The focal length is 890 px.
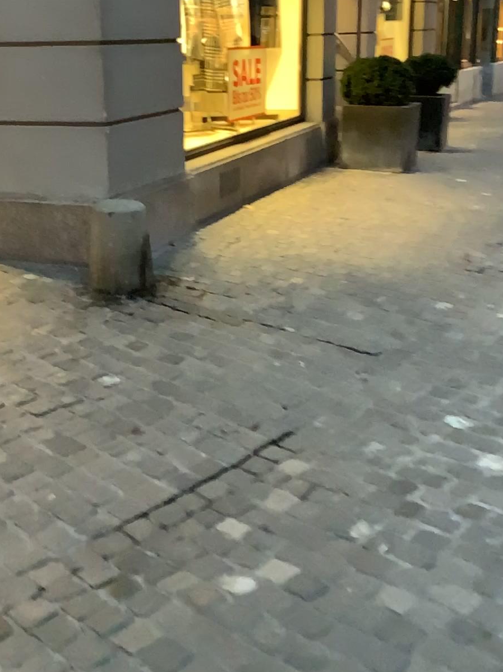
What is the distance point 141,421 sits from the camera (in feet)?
10.0

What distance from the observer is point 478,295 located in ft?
14.5

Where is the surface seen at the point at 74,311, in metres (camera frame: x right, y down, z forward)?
(-0.82, -0.11, 4.09)

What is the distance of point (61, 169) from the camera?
4.63 metres

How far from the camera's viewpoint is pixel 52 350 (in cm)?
364

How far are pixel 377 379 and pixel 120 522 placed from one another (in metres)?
1.33

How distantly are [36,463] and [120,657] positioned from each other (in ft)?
3.13

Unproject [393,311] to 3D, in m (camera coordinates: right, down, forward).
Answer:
(0.66, -0.11, 4.18)

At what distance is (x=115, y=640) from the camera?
1.98 metres

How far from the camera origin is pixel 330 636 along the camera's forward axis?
1.99 metres

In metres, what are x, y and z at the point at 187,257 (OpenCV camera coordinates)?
(-0.36, -0.44, 4.93)

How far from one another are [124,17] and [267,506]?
2974 mm

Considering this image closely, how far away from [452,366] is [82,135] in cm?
227

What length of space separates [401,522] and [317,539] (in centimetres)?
24

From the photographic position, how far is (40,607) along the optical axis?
2.10m

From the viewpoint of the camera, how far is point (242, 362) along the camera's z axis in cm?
359

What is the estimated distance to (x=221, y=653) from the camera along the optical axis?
1.94 metres
